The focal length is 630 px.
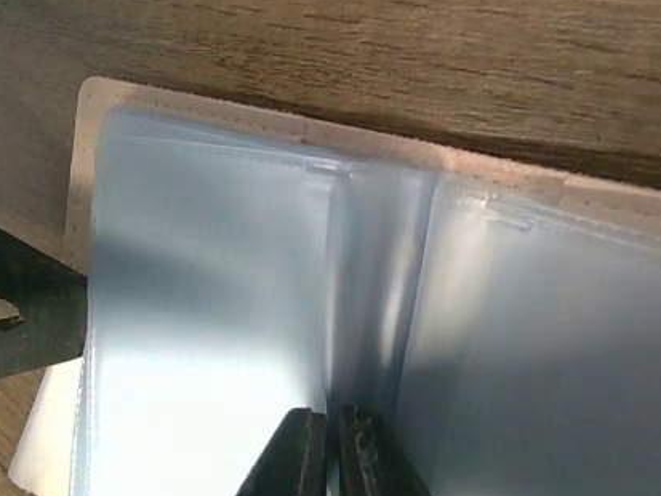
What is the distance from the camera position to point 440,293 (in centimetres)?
8.9

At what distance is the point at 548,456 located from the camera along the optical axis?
0.084 metres

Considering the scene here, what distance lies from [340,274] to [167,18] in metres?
0.064

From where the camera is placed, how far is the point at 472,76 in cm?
8.7

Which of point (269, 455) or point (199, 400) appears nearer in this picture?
point (269, 455)

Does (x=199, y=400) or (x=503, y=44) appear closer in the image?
(x=503, y=44)

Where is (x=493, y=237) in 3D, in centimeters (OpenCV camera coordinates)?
(2.2, -0.1, 8.4)

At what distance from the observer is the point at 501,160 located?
85 millimetres

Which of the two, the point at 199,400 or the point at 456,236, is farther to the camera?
the point at 199,400

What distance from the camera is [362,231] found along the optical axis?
3.68 inches

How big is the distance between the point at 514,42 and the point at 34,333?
0.103 meters

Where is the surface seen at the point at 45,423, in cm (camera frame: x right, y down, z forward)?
(-6.7, 4.1, 14.7)

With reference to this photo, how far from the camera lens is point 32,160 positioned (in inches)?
5.90

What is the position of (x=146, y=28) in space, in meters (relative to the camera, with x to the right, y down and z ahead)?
(-0.037, -0.044, 0.123)

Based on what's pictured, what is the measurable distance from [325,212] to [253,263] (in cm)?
1.7

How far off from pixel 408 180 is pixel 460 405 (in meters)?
0.033

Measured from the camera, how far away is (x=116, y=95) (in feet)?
0.422

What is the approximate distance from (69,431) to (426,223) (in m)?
0.099

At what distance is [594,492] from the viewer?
81 mm

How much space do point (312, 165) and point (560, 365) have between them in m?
0.045

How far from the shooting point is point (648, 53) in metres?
0.074
